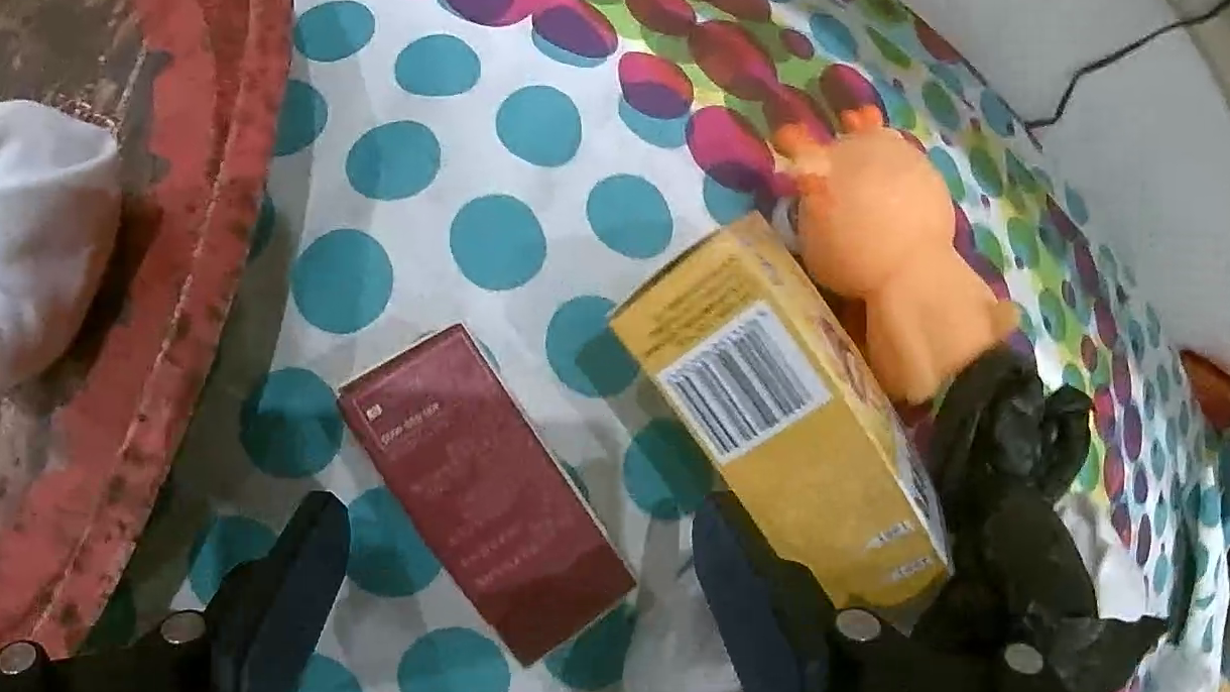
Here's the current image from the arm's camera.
If the orange toy slid sideways at a constant speed, which way, right or left, would get it out of the photo later?

Left.

If every pixel's x is replaced by image width minus x, does the white sock ball then sit to the left or right of the orange toy?

Right.

Rebuilding this photo as paper cutout layers, should the white sock ball be placed behind the orange toy?

No.

When painting this scene from back to front, would the orange toy be painted after the white sock ball?

No.

